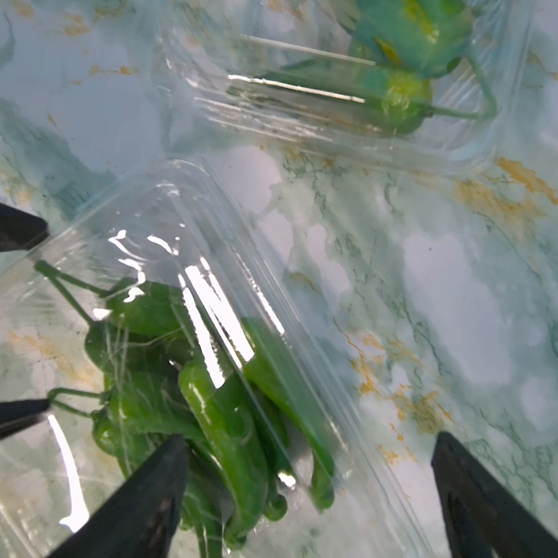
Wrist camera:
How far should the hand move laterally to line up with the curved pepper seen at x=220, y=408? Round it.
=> left by 3 centimetres
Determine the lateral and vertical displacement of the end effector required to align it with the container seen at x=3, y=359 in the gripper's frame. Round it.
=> left by 17 centimetres, down by 3 centimetres
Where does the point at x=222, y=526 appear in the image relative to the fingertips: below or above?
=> below
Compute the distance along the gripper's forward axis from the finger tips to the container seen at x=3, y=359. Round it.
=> 7 centimetres
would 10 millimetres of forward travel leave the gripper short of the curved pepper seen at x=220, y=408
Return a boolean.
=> true
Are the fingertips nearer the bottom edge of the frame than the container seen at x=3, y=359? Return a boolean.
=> true
